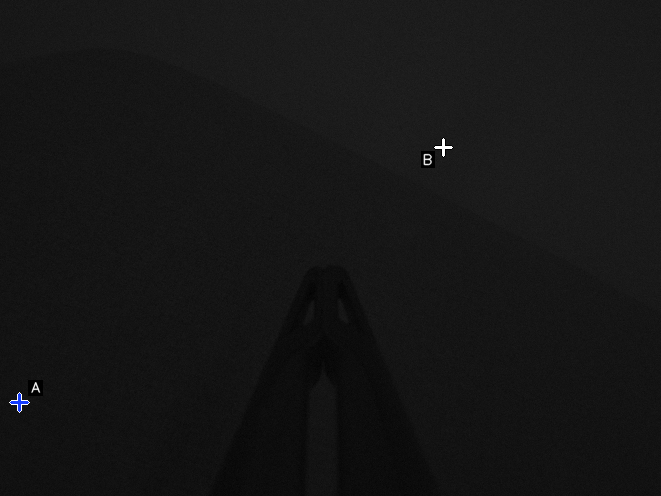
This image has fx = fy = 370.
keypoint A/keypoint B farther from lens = Keypoint B
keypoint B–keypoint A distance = 641 mm
